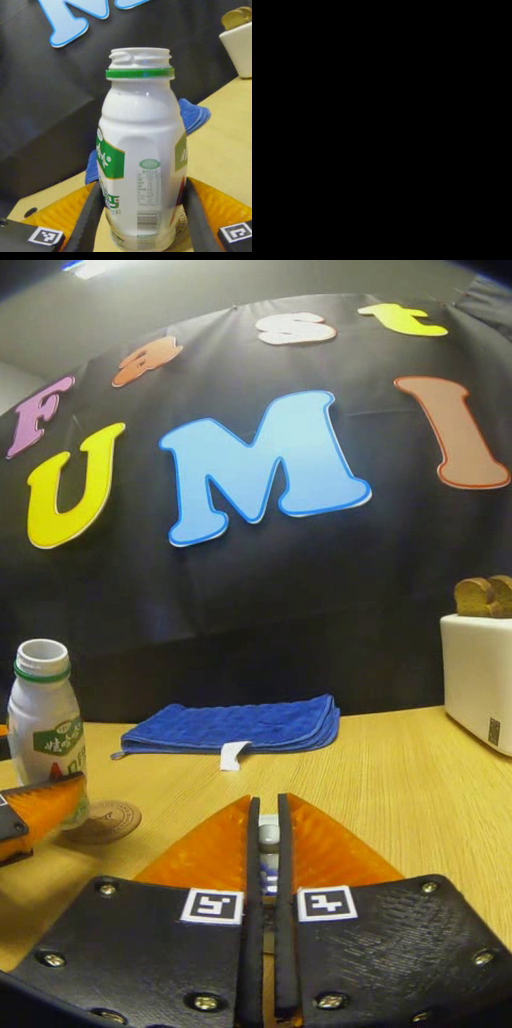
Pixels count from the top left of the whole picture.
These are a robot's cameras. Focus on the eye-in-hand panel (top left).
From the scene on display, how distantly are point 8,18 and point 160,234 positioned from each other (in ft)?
2.041

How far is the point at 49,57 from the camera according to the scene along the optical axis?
1.469 feet

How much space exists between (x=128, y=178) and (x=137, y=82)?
0.058 metres

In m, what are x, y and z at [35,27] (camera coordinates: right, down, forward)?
(-0.255, -0.290, 0.409)

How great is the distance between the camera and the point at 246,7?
0.346 metres

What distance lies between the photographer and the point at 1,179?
59.1cm

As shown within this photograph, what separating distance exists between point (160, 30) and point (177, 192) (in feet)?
1.608

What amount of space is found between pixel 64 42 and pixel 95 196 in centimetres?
45.6

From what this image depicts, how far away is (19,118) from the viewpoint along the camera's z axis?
50.1cm

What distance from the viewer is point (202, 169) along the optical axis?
0.285 m

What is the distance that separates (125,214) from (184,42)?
1.718 ft

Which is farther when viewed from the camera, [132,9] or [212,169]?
[132,9]

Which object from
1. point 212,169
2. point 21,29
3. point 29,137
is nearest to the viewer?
point 212,169

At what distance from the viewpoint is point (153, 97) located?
9.3cm

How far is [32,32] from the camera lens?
0.415 m

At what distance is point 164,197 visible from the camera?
107mm

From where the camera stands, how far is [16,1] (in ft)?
1.223

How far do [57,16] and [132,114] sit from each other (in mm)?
488

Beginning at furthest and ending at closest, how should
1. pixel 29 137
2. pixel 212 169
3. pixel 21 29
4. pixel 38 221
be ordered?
pixel 29 137
pixel 21 29
pixel 212 169
pixel 38 221

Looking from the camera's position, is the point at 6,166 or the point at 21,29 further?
the point at 6,166

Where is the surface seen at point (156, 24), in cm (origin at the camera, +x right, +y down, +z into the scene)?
(8.0, -31.2, 44.9)

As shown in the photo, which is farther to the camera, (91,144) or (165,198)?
(91,144)

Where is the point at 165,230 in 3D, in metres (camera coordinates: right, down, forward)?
(0.027, 0.091, 0.123)
